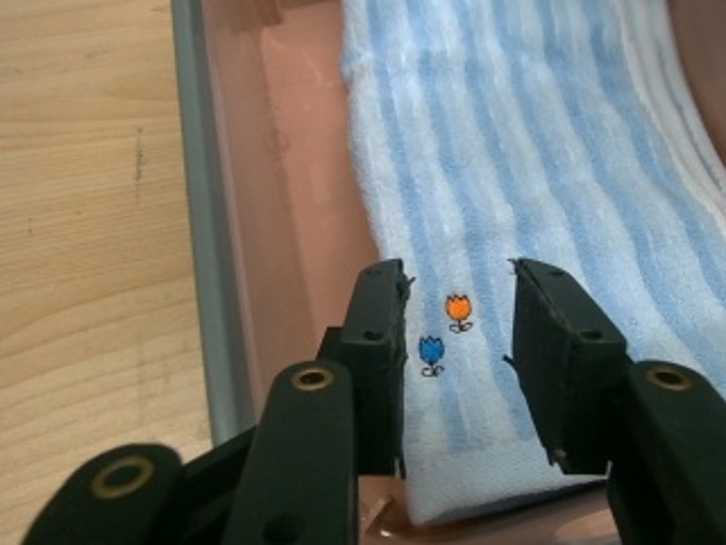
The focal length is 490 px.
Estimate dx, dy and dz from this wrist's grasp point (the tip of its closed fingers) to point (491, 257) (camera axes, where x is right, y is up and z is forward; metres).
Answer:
(0.022, 0.012, 0.047)

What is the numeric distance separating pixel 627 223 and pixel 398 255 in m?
0.08

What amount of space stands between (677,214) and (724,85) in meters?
0.07

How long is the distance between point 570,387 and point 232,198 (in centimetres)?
8.0

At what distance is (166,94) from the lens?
0.24 metres

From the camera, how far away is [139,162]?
0.22 m

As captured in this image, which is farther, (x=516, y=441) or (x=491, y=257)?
(x=491, y=257)

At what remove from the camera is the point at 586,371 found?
0.07m

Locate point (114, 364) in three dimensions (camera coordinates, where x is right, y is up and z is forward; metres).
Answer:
(-0.088, -0.033, 0.183)

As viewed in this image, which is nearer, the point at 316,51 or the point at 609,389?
the point at 609,389

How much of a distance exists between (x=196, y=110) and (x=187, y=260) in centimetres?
9.8

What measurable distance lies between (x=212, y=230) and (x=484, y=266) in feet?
0.30

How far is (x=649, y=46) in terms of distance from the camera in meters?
0.20

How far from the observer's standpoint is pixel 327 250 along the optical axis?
194 mm

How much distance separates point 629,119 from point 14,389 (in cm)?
24.6

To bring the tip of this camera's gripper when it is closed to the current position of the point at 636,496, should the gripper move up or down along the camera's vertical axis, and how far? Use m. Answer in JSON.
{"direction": "down", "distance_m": 0.023}

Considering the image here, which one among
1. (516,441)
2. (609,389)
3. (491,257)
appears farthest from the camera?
(491,257)

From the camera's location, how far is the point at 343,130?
8.64 inches

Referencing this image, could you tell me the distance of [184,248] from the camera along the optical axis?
0.20 m

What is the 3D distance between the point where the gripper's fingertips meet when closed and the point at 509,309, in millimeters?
47

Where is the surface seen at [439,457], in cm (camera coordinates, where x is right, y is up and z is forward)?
(1.9, -4.6, 12.1)

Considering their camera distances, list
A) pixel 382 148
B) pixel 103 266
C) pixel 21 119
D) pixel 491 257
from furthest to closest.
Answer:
1. pixel 21 119
2. pixel 103 266
3. pixel 382 148
4. pixel 491 257

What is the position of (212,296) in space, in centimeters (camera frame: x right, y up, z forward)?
(-2.8, -0.4, 9.4)

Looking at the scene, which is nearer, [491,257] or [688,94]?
[491,257]

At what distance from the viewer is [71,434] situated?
0.17 m

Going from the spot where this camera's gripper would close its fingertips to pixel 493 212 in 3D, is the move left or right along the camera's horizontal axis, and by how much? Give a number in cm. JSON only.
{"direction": "right", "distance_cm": 2.5}

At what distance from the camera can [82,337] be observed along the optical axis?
0.618 ft
